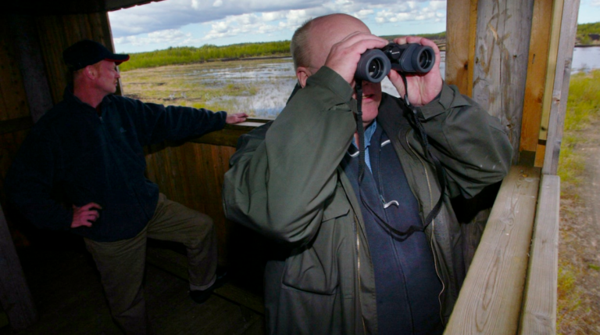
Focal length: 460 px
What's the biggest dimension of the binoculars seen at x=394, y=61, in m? 0.17 m
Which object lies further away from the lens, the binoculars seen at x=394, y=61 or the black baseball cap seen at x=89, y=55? the black baseball cap
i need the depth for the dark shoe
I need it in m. 2.01 m
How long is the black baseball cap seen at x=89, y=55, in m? 0.24 m
